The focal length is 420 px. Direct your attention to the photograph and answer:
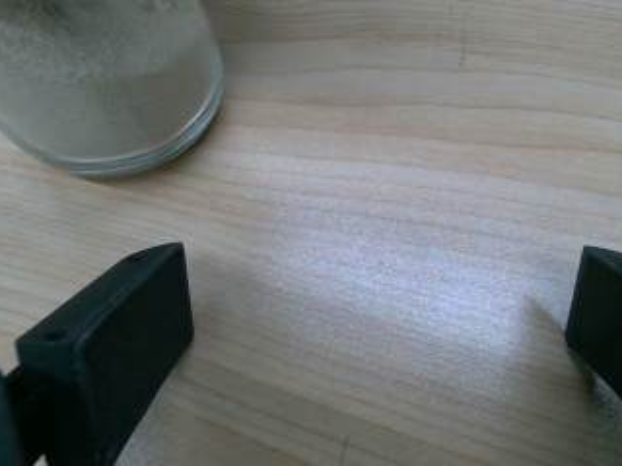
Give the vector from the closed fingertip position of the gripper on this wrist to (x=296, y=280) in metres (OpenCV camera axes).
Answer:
(-0.021, 0.009, 0.024)

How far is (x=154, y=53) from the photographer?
132mm

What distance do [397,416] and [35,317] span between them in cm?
11.5

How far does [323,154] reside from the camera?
158mm

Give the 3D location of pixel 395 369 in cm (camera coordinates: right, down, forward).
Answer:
(2.5, 4.0, 12.0)

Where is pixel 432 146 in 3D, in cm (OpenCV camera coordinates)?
(4.6, -3.3, 15.6)

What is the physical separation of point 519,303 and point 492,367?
0.022 m

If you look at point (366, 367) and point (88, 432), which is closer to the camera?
point (88, 432)

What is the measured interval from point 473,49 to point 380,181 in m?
0.082

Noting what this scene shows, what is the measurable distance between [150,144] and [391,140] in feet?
0.285

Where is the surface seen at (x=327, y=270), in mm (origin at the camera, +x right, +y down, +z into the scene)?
(6, 12, 136)

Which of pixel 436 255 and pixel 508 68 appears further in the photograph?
pixel 508 68

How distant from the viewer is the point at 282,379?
0.400 feet

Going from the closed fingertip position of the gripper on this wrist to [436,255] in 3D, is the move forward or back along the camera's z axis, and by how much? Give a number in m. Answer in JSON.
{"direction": "forward", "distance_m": 0.024}

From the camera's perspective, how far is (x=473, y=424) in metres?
0.112

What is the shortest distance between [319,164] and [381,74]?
0.173 ft

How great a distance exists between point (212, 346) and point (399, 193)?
0.080 m

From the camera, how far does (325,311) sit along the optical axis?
130 millimetres

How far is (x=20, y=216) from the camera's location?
0.516ft

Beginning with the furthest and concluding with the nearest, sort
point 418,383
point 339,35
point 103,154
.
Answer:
point 339,35
point 103,154
point 418,383

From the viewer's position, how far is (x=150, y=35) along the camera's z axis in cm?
13.1

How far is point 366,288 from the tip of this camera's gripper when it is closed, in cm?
2.4

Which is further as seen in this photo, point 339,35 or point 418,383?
point 339,35

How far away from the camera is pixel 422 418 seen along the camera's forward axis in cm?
11.4

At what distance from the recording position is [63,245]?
15.0 cm

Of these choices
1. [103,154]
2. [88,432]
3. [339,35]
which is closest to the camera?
[88,432]

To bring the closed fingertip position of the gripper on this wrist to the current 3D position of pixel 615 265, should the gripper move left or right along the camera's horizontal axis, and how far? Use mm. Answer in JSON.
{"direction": "right", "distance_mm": 42}
